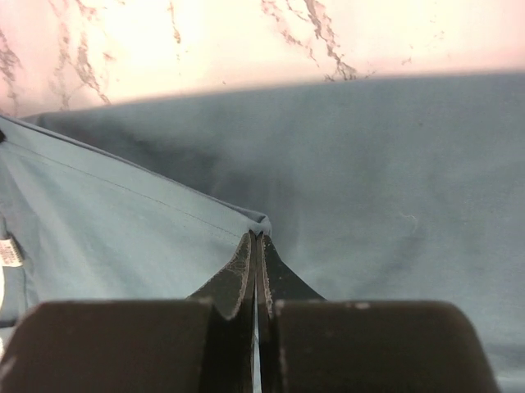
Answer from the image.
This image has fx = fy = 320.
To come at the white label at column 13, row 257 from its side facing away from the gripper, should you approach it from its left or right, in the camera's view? Left.
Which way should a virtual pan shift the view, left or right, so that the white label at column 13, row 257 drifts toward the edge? Right.
